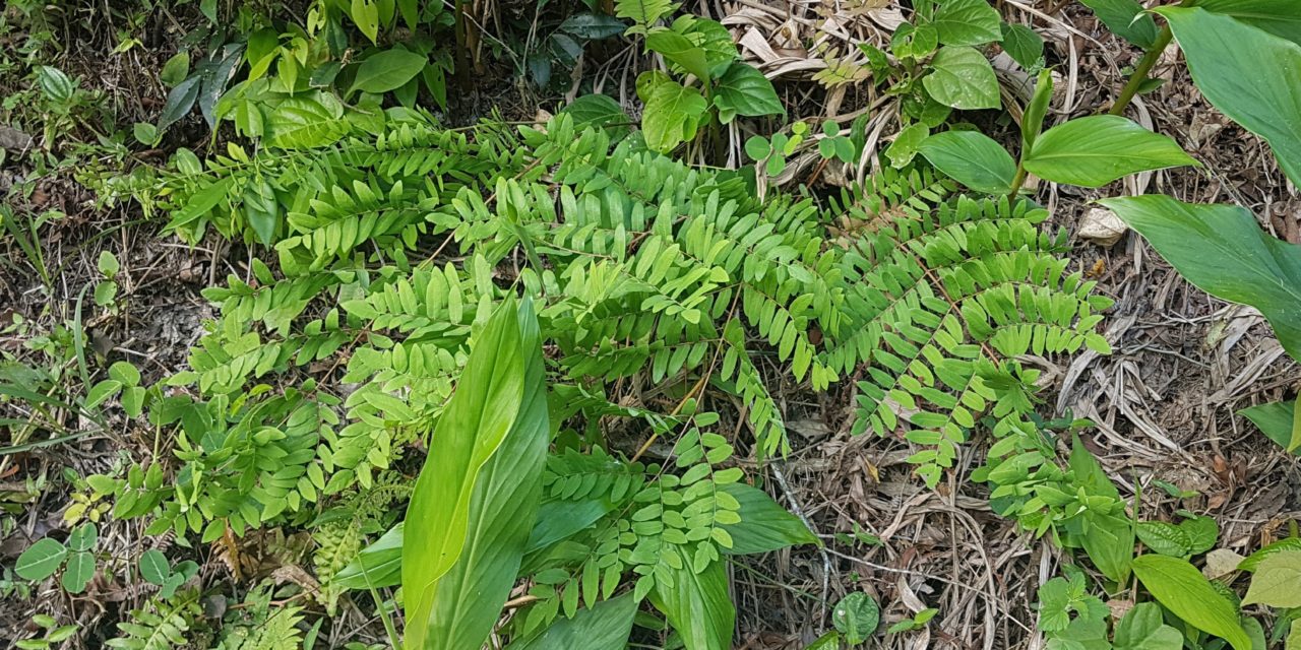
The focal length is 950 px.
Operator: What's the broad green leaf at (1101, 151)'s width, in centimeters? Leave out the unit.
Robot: 9
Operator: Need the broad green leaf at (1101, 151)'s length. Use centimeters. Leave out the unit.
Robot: 21
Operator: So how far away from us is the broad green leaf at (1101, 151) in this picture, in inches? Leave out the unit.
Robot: 46
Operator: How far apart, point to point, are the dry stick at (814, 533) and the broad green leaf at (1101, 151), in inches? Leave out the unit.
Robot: 24
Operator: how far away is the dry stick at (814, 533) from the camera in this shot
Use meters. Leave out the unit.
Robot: 1.27
